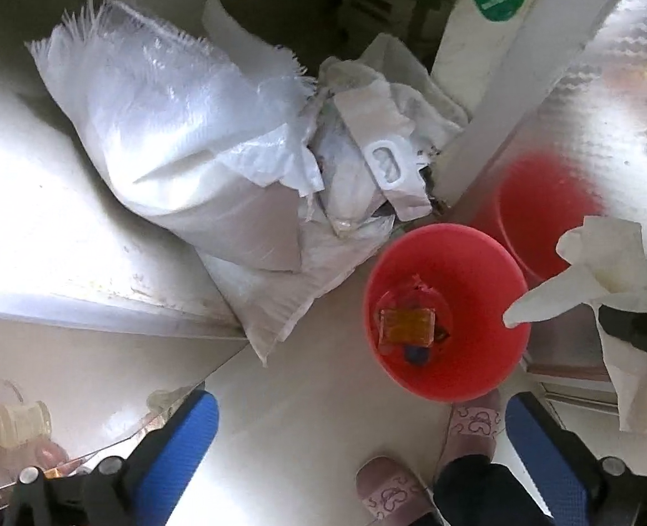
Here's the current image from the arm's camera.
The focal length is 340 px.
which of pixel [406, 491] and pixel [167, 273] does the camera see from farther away pixel [406, 491]
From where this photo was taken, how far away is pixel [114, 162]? approx. 19.2 cm
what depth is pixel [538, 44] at approx. 16.6 cm
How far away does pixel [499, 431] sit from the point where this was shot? approx. 53.2 cm
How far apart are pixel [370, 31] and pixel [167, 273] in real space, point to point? approx. 38.4 cm
